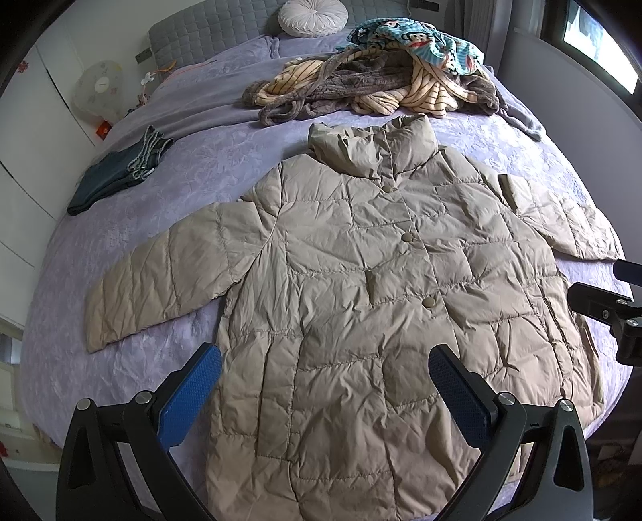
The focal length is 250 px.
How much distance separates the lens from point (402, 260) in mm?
297

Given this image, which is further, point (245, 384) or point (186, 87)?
point (186, 87)

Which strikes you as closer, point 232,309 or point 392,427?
point 392,427

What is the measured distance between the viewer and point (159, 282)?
0.323m

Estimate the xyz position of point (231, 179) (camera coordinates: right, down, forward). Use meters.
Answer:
(-0.179, -0.183, 0.435)

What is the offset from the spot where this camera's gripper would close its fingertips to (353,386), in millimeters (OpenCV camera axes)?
(31, 81, 105)

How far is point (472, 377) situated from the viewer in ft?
0.244

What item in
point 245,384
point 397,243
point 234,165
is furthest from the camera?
point 234,165

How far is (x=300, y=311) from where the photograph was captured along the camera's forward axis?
0.291 m

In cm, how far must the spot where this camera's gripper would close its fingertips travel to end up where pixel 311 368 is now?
14.0

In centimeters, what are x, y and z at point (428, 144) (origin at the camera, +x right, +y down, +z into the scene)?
(18.1, -22.4, 35.9)

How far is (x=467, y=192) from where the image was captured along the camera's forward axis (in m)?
0.336

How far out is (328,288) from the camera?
0.297 m

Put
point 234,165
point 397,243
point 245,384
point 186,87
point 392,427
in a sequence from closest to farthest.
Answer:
point 392,427
point 245,384
point 397,243
point 234,165
point 186,87

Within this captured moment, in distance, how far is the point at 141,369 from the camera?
28.1 centimetres

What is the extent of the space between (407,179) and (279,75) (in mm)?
464

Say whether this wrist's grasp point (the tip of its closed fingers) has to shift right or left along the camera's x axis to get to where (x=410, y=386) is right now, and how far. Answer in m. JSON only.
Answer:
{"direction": "right", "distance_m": 0.087}

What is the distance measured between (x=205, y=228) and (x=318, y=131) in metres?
0.251

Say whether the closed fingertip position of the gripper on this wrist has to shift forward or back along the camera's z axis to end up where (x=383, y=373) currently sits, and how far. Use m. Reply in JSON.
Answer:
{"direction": "forward", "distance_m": 0.103}

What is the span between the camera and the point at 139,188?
1.538 feet

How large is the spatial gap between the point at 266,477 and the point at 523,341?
331mm

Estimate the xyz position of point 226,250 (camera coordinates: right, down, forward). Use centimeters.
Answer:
(-13.6, -3.3, 33.1)

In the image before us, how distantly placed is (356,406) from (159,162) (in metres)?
0.716

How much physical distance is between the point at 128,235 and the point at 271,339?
1.321 feet

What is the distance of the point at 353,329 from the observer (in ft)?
0.850

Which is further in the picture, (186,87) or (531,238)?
(186,87)

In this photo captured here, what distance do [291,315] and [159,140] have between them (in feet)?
2.228
